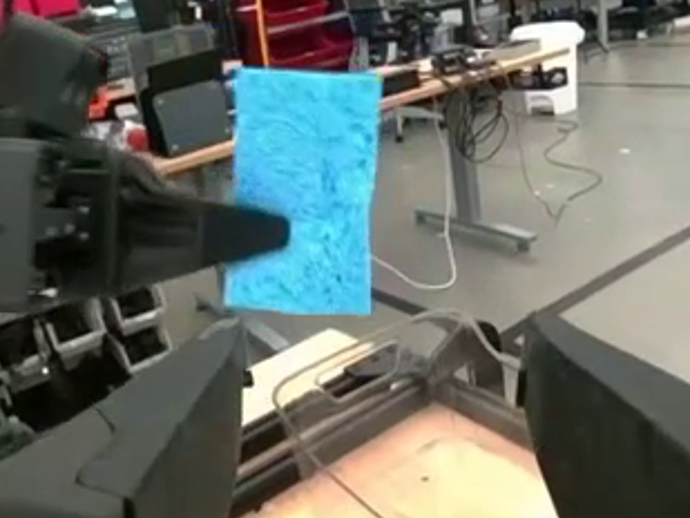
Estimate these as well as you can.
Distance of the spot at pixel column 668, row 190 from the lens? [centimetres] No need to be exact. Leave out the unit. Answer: 332
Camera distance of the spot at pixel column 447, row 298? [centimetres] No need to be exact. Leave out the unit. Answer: 271
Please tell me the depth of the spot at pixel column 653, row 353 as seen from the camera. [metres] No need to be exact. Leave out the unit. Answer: 2.18
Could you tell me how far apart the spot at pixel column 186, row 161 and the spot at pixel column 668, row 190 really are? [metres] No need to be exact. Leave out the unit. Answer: 2.28
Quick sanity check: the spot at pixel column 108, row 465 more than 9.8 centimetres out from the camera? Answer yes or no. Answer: No
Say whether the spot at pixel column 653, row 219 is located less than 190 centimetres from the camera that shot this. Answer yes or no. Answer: No
